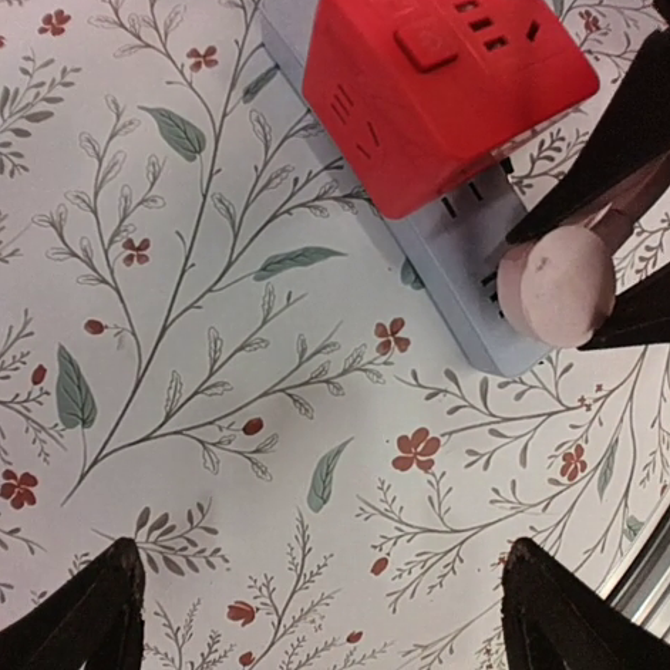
Prompt: Does the right half of the photo contain less or more of the grey power strip than the left half?
Response: more

Prompt: Would a person facing the camera need to reach to their left to get the grey power strip?
Response: yes

Prompt: Going from the bottom of the image toward the top, which do you get to later: the red cube @ (430, 80) or the grey power strip?
Response: the red cube

